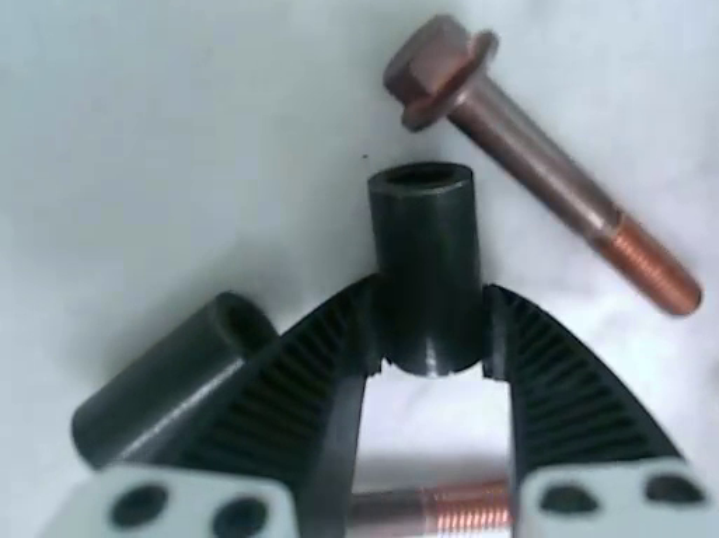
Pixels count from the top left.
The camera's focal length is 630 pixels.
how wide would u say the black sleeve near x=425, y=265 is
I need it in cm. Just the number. 1.8
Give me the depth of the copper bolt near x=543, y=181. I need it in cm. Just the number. 11.5
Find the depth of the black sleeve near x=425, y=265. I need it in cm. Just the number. 10.8
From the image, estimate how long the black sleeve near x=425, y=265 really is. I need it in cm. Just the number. 3.8
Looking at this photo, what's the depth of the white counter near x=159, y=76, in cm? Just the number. 10.5
